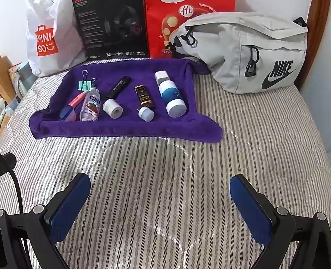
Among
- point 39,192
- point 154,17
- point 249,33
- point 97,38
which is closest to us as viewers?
point 39,192

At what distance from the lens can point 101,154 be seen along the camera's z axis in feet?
0.92

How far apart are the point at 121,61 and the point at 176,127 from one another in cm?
25.2

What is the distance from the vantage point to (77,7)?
1.024 feet

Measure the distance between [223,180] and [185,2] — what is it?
38.9 centimetres

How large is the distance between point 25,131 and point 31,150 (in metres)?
0.09

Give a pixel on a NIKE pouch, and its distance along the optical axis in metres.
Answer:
(259, 52), 0.267 metres

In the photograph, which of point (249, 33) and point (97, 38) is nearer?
point (249, 33)

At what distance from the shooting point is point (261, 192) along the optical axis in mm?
227

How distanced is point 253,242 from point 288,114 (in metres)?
0.30

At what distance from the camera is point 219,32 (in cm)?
27.5

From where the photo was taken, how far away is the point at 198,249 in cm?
18.6

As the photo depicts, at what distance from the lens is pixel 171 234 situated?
0.664 ft

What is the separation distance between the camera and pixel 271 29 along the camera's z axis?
27.5 cm

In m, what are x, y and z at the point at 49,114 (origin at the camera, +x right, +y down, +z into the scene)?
(-0.261, -0.042, 0.303)

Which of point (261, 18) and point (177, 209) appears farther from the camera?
point (261, 18)

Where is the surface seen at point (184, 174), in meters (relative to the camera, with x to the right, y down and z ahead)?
(0.030, 0.064, 0.255)

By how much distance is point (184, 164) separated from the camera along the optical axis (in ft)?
0.87
